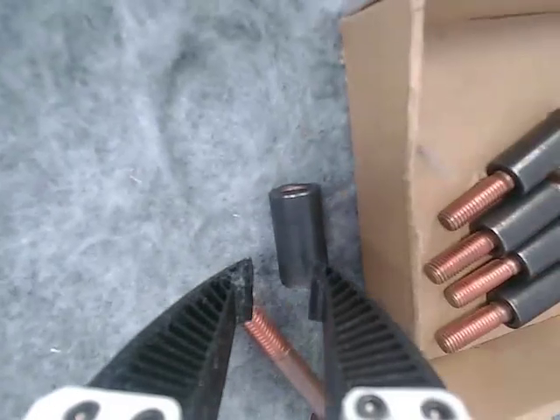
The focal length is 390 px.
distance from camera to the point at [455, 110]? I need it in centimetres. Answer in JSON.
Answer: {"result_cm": 16.3}
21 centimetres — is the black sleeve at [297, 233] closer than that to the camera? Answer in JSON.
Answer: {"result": true}
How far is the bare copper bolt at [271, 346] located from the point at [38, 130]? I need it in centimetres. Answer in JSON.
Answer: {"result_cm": 10.3}
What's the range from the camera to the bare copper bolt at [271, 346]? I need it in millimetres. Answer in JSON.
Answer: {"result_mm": 143}
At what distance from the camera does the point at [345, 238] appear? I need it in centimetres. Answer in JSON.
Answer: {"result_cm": 15.6}
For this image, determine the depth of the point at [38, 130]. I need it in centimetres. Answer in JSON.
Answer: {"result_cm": 11.7}
